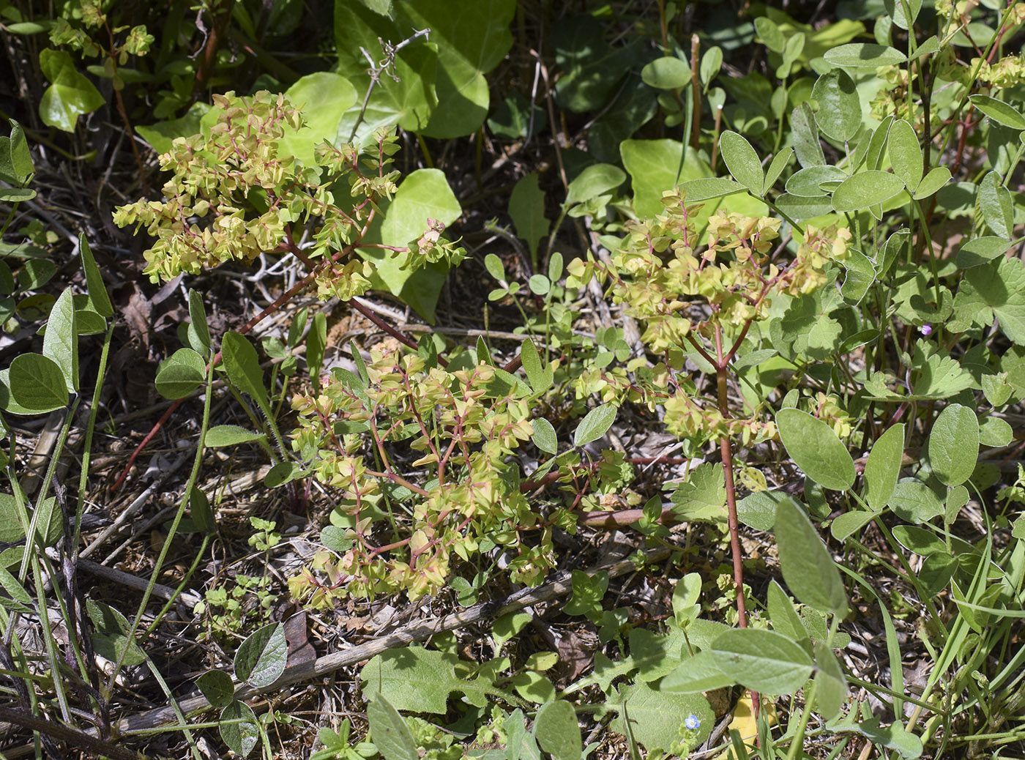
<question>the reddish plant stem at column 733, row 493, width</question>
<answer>0.3 cm.</answer>
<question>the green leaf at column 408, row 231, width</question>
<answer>3.4 cm.</answer>
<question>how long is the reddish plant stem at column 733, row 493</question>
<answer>13.4 cm.</answer>
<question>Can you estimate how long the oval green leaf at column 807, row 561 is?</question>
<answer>3.5 cm.</answer>
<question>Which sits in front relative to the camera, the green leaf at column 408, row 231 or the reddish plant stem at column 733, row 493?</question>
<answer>The reddish plant stem.</answer>
